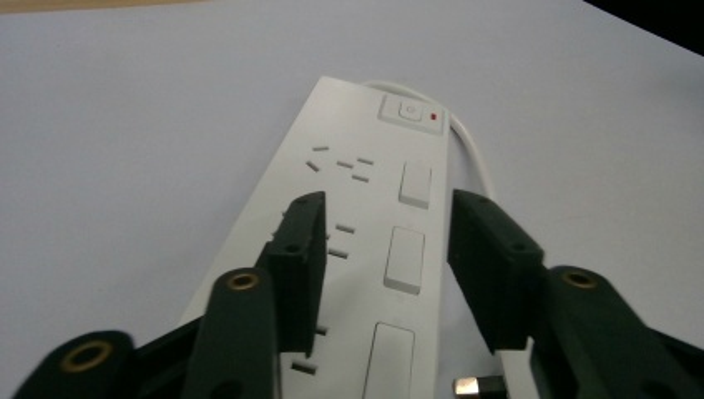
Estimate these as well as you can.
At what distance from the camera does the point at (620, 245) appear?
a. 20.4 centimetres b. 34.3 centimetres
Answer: a.
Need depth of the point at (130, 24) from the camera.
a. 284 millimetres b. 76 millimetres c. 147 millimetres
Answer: a.
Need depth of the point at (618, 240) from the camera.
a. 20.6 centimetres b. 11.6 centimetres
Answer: a.
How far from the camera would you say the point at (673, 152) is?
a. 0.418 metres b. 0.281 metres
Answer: b.
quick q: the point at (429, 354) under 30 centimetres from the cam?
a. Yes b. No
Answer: a.
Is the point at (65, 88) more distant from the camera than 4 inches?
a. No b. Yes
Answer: b.
